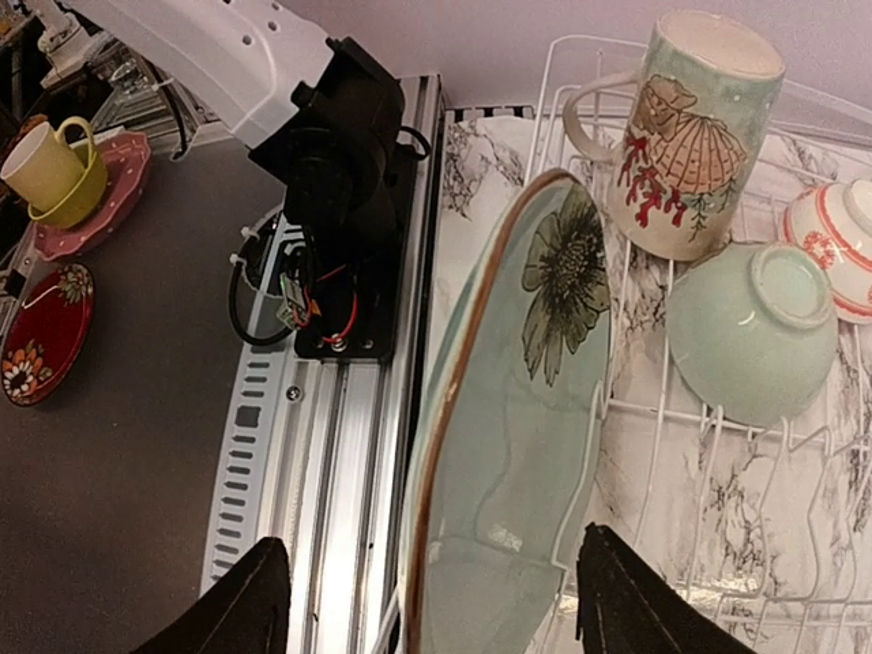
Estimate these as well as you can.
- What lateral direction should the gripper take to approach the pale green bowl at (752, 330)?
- right
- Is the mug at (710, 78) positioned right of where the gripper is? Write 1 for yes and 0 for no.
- 1
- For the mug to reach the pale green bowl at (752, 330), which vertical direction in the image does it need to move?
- down
